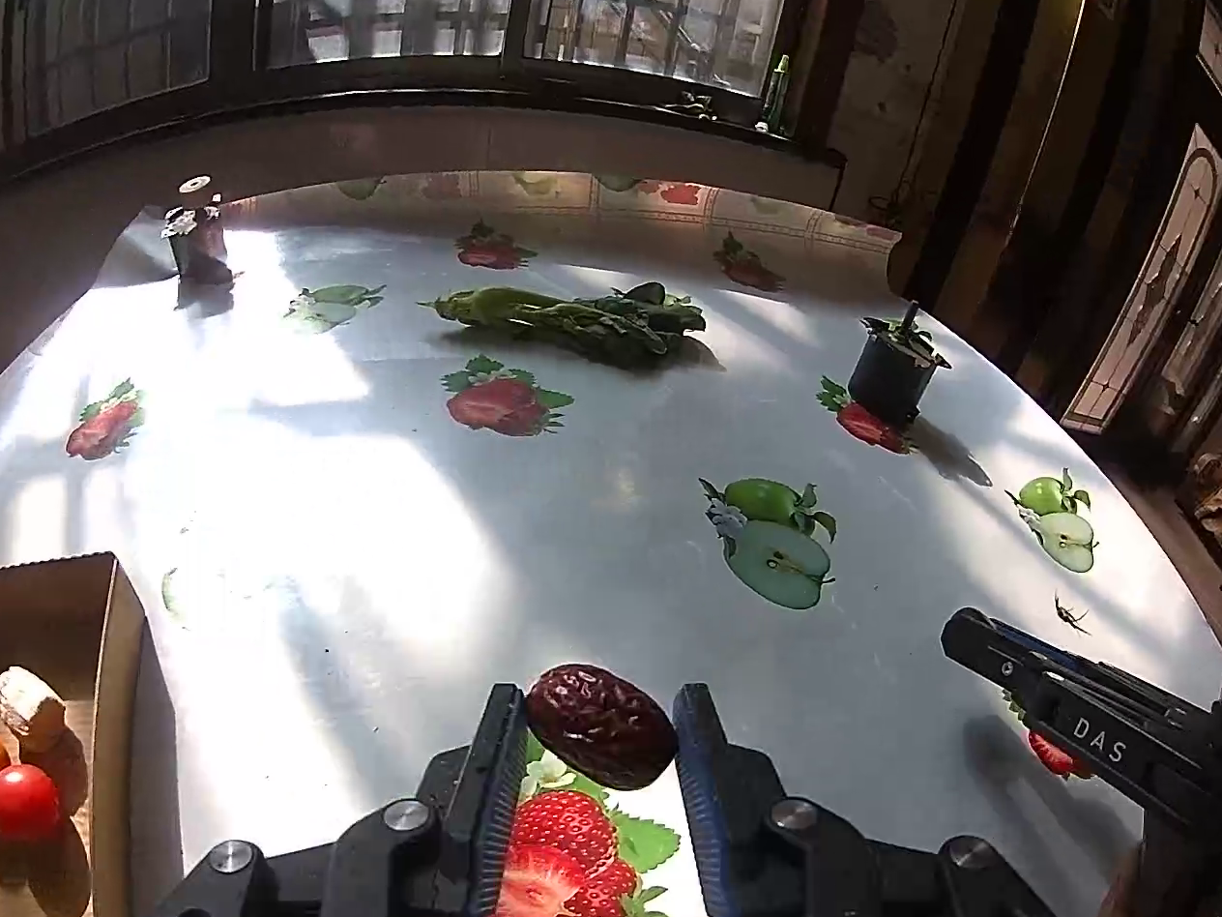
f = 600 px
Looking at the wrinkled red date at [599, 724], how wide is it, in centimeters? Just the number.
2.1

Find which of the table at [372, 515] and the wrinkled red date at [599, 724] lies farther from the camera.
table

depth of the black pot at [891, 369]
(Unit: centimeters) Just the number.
38.3

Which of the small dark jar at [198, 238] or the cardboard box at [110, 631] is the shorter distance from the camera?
cardboard box

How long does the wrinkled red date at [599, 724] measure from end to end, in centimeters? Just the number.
3.2

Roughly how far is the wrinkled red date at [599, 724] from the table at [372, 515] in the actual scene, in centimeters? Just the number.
19.3

